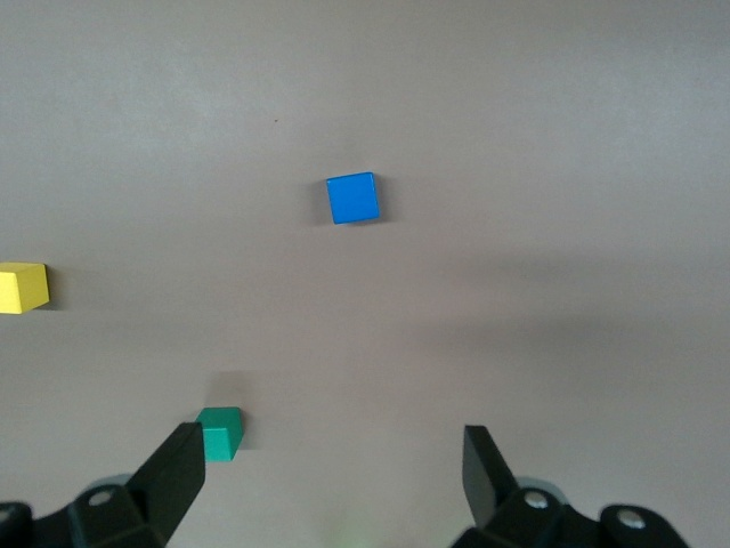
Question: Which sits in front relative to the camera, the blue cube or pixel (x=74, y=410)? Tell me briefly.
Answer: It's the blue cube.

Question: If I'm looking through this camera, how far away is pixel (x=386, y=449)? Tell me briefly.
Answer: The depth is 609 mm.

